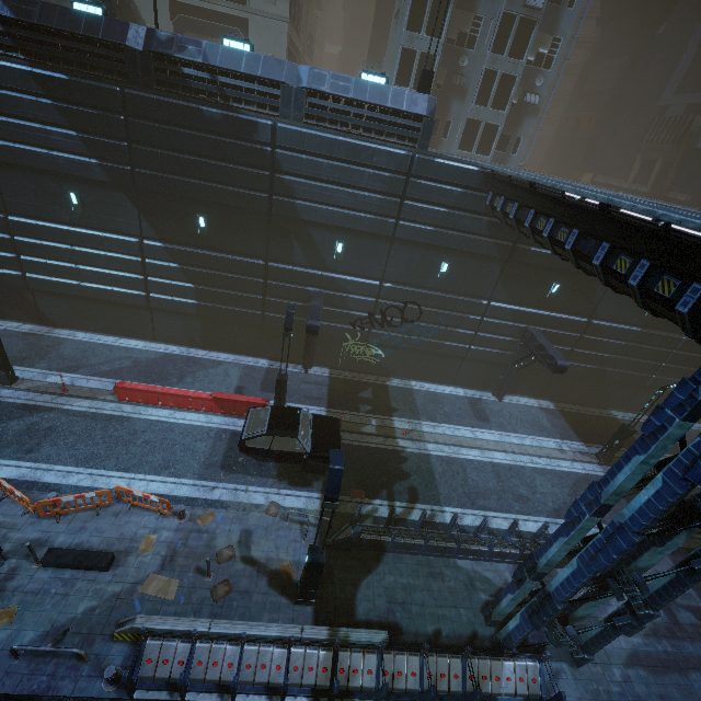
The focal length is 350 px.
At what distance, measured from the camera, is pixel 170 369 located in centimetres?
1845

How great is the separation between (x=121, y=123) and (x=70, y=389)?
11.7 meters

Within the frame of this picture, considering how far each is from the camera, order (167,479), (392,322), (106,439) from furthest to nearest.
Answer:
(392,322) → (106,439) → (167,479)

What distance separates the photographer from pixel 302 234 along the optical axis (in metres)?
17.1

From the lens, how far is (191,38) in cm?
1377

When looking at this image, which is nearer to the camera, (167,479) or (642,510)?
(642,510)

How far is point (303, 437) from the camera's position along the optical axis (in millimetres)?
13875

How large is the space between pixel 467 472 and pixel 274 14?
3512 cm

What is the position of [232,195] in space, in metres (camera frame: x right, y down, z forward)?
(-5.34, -7.03, 15.89)

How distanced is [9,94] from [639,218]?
71.9ft

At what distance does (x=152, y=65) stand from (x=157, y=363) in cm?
1310

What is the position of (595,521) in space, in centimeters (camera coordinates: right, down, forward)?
(563, 394, 806)

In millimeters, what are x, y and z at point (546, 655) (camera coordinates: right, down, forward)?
(5426, 8465, 9727)

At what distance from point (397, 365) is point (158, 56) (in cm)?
1785

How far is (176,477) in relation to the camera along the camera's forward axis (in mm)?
13430

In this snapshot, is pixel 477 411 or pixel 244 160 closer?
pixel 244 160

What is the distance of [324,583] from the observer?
11312mm

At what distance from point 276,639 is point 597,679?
977 centimetres

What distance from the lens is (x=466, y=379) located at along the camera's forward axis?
2197 cm

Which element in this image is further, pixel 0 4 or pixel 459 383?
pixel 459 383

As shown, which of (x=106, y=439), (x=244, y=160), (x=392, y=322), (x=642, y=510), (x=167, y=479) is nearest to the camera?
(x=642, y=510)

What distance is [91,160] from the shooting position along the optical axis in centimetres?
1510

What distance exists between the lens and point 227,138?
14.8m
